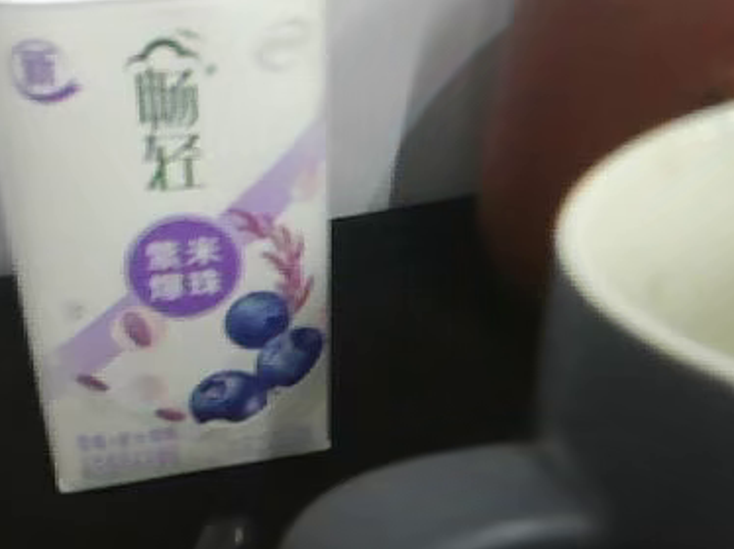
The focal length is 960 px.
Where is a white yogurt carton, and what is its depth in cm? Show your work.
Position in the image: (156, 195)
Endpoints: (2, 202), (327, 148)
Size in pixels = √((327 − 2)² + (202 − 148)²) = 329 px
Real size ≈ 5.4 cm
Distance from the camera = focal length × real size / size in pixels = 960 × 5.4 / 329 = 15.8 cm
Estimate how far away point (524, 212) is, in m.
0.211
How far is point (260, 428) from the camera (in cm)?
18.1
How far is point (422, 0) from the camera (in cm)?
24.4
